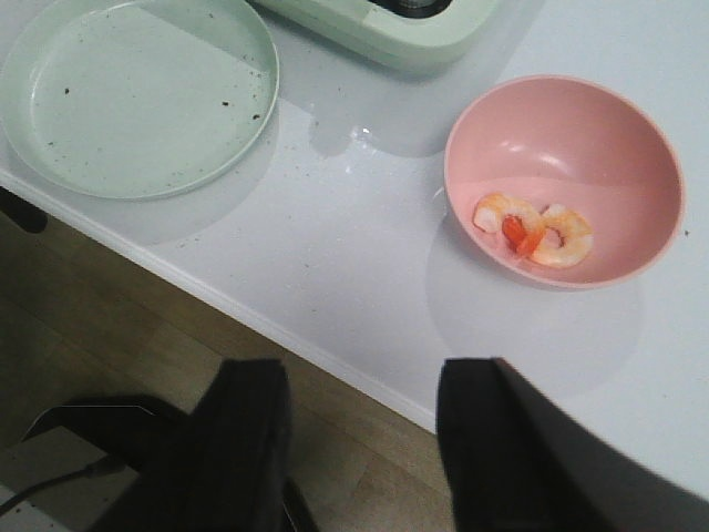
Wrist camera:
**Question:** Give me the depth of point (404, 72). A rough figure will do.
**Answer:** It's 372 mm away.

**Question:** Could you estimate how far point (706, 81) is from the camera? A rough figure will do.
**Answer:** The depth is 409 mm.

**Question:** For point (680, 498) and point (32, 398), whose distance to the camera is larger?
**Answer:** I'd go with point (32, 398).

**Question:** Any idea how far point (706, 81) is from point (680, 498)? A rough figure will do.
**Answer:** About 438 mm.

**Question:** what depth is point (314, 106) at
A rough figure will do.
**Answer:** Roughly 389 mm.

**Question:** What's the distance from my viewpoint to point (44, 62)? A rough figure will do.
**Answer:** I'd say 390 mm.

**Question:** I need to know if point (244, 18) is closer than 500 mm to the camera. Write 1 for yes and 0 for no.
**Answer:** 1

